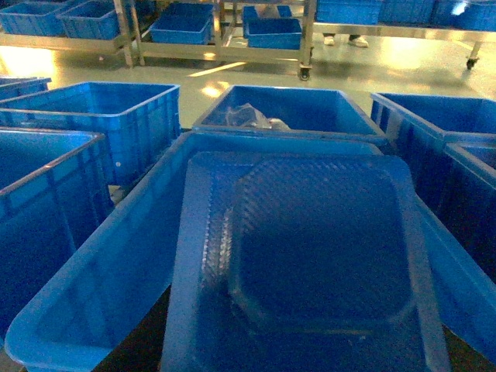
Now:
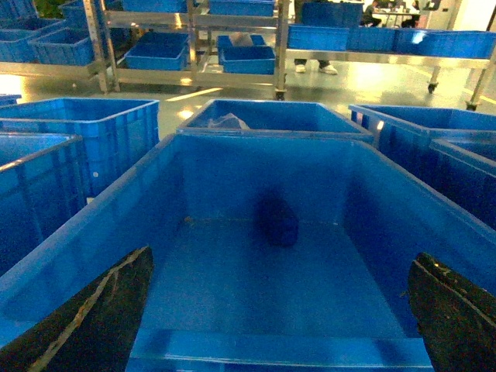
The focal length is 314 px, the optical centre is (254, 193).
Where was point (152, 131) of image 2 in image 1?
[172, 117]
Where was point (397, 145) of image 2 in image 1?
[414, 142]
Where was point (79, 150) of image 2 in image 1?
[102, 147]
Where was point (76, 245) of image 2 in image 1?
[94, 263]
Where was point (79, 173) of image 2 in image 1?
[102, 170]
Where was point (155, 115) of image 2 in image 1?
[175, 101]
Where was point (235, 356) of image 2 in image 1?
out of view
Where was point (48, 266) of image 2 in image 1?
[70, 287]
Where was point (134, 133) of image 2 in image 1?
[155, 122]
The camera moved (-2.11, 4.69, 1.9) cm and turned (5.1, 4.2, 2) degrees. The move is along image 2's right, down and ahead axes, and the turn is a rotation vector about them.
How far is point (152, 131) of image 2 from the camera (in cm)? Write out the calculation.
Match in image 1: (172, 117)
Lens distortion: small
Corrected for the turn = (172, 117) rotated by (-5.1, -4.2, -2) degrees = (146, 148)
Disparity in y = 148 − 131 = 17 px
Pixels from centre = 148 − 193 = -45 px
Depth = (focal length × move down − pixels from centre × move ahead) ÷ disparity = (314 × 4.69 − (-45) × 1.9) ÷ 17 = (1472.66 − (-85.5)) ÷ 17 = 1558.16 ÷ 17 = 91.7 cm
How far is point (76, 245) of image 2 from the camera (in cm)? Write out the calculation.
Match in image 1: (94, 263)
Lens distortion: small
Corrected for the turn = (94, 263) rotated by (-5.1, -4.2, -2) degrees = (62, 303)
Disparity in y = 303 − 245 = 58 px
Pixels from centre = 303 − 193 = 110 px
Depth = (focal length × move down − pixels from centre × move ahead) ÷ disparity = (314 × 4.69 − 110 × 1.9) ÷ 58 = (1472.66 − 209) ÷ 58 = 1263.66 ÷ 58 = 21.8 cm
